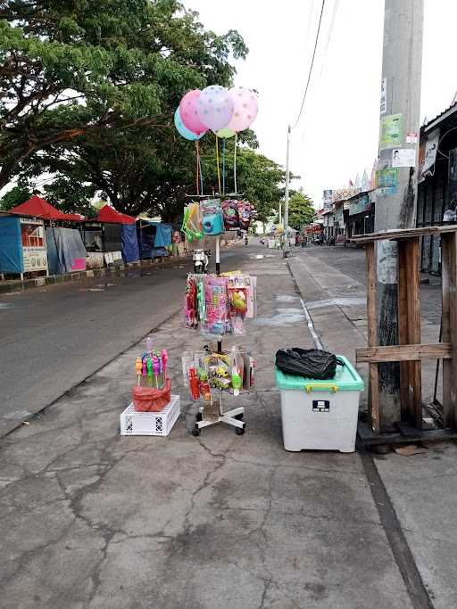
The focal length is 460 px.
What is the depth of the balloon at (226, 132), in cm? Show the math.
Edges: (217, 137), (234, 130)
Actual size ≈ 20.2 cm
Size in the image = √((234 − 217)² + (137 − 130)²) = 18 px
Distance from the camera = focal length × actual size / size in the image = 460 × 20.2 / 18 = 516.2 cm
